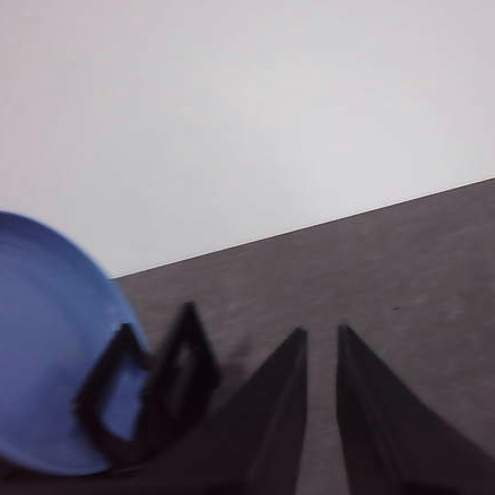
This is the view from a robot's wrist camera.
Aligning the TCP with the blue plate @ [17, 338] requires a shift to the left.
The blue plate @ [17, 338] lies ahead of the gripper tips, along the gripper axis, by 203 mm.
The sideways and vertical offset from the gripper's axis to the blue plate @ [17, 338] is 214 mm left and 135 mm down.
